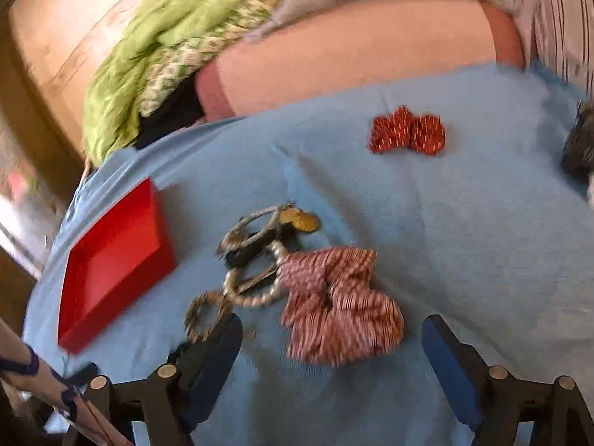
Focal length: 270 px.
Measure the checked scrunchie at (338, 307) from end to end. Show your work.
Actual size ≈ 8.2 cm
Edge pixels: (333, 246), (347, 362)
Size in the image = √((347 - 333)² + (362 - 246)²) = 117 px
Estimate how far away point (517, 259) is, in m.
0.187
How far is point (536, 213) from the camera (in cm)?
20.5
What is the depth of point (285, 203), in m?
0.303
